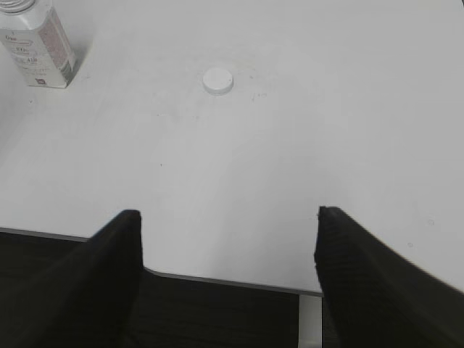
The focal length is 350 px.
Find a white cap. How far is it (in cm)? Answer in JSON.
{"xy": [218, 80], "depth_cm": 46.2}
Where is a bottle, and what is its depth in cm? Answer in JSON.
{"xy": [32, 34], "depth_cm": 39.1}
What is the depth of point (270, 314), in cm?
101.9
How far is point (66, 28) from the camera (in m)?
0.525
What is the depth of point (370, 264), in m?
0.083
